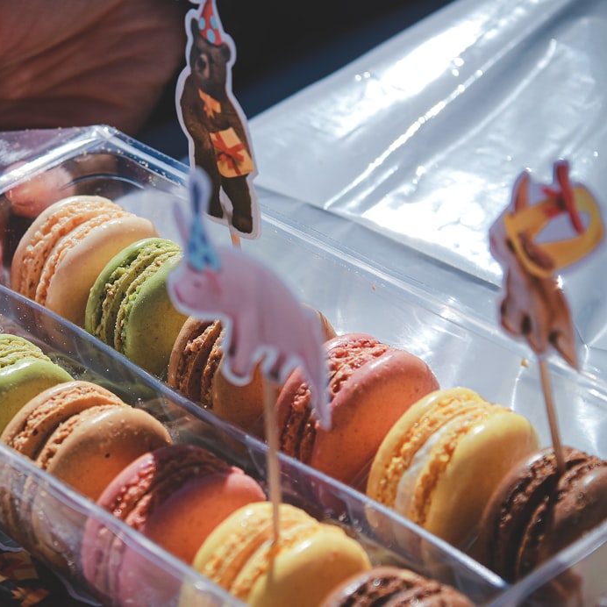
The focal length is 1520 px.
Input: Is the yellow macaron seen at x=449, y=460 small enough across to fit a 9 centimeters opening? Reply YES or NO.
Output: YES
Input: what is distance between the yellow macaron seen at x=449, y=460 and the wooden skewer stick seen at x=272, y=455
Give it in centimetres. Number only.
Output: 4.7
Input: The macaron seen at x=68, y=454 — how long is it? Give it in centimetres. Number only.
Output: 4.3
